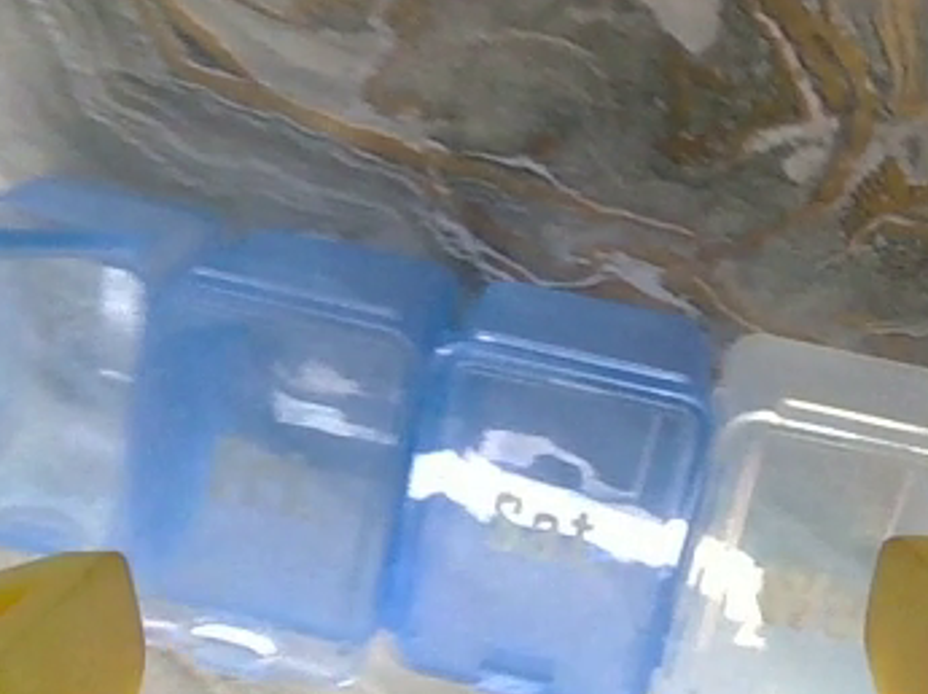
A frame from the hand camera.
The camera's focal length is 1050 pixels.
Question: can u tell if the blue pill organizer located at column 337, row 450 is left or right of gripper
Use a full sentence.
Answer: To bring the tool in line with the blue pill organizer located at column 337, row 450, nudge it left.

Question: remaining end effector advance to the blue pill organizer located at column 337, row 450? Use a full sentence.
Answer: In the pointing direction, the distance still to close between the jaws and the blue pill organizer located at column 337, row 450 is 0.013 meters.

